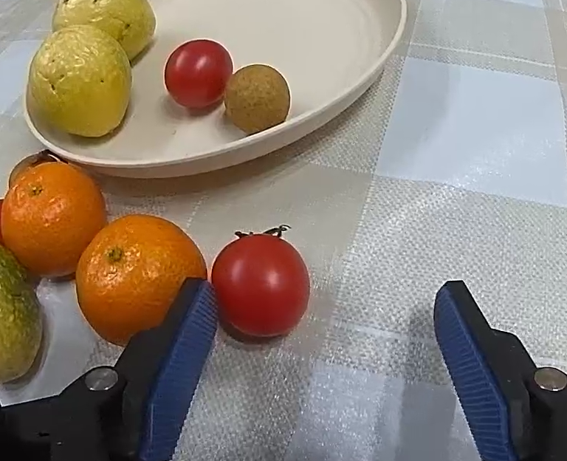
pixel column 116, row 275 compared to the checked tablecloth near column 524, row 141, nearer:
pixel column 116, row 275
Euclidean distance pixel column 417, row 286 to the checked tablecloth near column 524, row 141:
8.6 cm
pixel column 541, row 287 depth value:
14.0 cm
